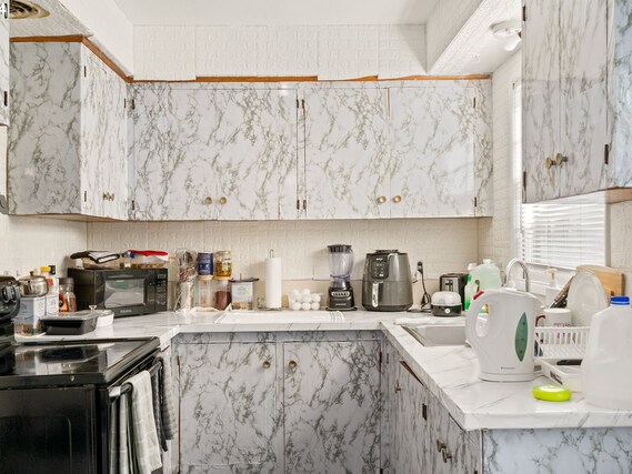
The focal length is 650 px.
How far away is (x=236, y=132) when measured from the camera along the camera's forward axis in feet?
12.1

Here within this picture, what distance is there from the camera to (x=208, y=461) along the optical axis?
3.31 metres

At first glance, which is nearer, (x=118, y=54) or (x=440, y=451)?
(x=440, y=451)

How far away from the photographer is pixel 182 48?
3.74 m

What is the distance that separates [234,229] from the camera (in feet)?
13.2

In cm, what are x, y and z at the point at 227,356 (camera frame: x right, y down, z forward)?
(-46, 62, 333)

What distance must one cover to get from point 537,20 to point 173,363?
7.55 ft

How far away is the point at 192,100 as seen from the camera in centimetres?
369

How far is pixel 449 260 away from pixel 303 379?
1303 mm

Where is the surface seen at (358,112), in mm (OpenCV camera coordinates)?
(243, -715, 3713)

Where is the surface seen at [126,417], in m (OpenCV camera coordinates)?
(-0.61, 0.58, 2.08)

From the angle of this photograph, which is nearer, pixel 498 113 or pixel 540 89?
pixel 540 89

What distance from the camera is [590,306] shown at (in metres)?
2.33

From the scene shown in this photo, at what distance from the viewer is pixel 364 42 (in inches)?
149

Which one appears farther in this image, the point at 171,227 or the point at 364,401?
the point at 171,227

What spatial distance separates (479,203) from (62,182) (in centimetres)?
225

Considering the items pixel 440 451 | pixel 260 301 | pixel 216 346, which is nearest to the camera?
pixel 440 451

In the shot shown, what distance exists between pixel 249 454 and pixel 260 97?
196 cm

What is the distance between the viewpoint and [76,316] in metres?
2.87

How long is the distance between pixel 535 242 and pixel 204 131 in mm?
1909

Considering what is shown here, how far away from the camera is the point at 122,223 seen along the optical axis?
3.99 m

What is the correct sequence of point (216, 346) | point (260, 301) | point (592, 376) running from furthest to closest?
1. point (260, 301)
2. point (216, 346)
3. point (592, 376)

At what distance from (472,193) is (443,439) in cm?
203
